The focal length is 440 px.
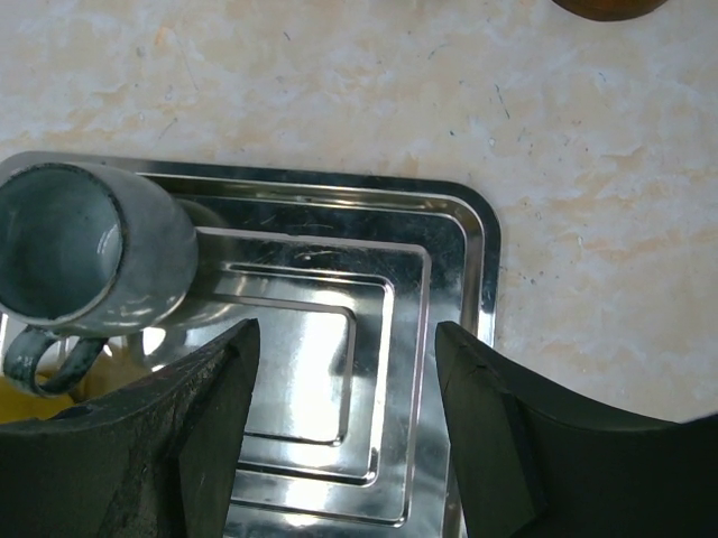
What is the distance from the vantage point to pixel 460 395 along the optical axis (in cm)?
11.8

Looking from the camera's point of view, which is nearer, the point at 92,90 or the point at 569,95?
the point at 569,95

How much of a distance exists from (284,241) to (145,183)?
3.49 inches

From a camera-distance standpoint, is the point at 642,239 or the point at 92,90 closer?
the point at 642,239

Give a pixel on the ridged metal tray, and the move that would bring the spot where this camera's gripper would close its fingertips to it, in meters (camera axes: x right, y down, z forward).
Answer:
[449, 223], offset (0.061, -0.051, 0.131)

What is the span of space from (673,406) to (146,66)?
0.41 meters

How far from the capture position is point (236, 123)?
0.30 meters

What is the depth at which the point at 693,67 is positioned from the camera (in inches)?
10.87

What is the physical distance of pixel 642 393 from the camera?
0.868 feet

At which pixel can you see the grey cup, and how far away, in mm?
(79, 247), 272 mm

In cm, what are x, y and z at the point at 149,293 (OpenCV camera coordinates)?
(-10.8, 1.1, 22.6)

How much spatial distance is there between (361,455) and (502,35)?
0.29m

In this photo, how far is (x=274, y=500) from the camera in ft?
0.91

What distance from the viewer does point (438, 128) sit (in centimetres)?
28.6

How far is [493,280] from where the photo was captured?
266 millimetres

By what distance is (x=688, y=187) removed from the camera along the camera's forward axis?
0.27 meters

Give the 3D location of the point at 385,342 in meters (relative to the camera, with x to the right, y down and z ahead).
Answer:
(0.017, 0.044, 0.278)

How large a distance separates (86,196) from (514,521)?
0.864ft

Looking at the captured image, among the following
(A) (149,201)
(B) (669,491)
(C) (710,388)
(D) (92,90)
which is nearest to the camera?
(B) (669,491)
